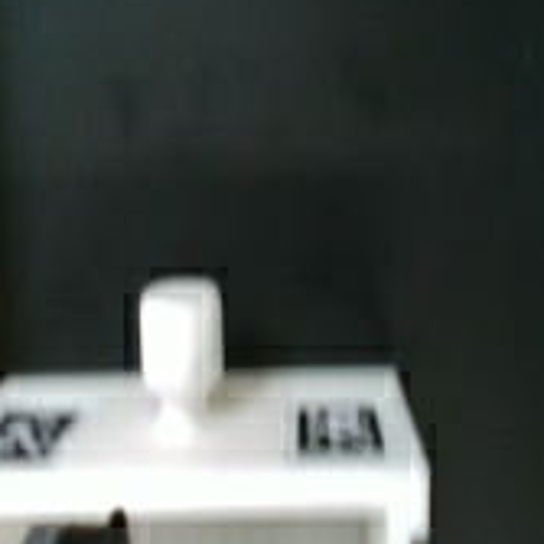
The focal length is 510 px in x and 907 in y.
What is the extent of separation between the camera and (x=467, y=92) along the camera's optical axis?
0.449 ft

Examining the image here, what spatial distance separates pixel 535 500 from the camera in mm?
150

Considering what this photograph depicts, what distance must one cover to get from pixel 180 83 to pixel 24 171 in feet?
0.150

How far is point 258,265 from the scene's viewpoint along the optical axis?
0.481 feet

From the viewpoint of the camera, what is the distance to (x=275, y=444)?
0.392ft

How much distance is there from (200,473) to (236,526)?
47 millimetres

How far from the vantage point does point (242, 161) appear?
143 millimetres

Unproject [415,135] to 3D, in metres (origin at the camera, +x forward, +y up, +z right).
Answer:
(0.139, 0.021, 0.039)

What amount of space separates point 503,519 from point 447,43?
0.267 feet

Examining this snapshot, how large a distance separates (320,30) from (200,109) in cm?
3.5

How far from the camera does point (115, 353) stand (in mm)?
153

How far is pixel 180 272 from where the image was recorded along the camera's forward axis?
0.487ft

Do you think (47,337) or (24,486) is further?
(47,337)

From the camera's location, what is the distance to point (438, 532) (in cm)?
15.3

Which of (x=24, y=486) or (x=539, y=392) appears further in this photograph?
(x=539, y=392)

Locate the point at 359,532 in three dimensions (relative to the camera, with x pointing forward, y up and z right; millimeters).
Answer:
(154, -45, 27)
